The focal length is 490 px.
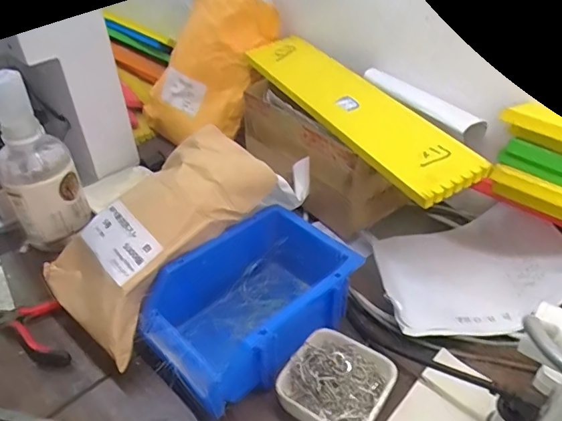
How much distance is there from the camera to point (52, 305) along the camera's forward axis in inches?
19.73

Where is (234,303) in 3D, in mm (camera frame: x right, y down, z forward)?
(-47, 94, 492)

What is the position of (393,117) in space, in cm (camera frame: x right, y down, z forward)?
(11.6, -9.6, 51.0)

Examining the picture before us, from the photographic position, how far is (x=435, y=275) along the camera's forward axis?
1.695 feet

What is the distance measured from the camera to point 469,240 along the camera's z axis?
1.817ft

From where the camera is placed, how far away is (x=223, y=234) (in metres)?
0.475

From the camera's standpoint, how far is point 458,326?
465 mm

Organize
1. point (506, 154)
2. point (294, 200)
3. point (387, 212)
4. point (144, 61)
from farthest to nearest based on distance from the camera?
point (144, 61), point (387, 212), point (294, 200), point (506, 154)

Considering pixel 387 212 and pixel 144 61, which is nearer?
pixel 387 212

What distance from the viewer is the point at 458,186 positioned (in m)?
0.434

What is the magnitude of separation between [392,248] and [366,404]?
202 millimetres

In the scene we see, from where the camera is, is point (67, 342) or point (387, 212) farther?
point (387, 212)

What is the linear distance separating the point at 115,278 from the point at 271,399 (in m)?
0.178

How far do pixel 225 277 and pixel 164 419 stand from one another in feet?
0.451

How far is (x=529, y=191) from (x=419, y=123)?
0.404 ft

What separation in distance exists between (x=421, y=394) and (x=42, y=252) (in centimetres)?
44.2

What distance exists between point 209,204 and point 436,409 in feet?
0.882

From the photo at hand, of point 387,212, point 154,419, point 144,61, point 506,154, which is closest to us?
point 154,419

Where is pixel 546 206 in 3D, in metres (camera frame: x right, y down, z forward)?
(0.236, -0.004, 0.437)

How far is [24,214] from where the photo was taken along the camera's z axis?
53.3cm

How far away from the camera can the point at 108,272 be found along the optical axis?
1.481 ft

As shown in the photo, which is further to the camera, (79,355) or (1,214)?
(1,214)

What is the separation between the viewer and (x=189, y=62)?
68.8 centimetres
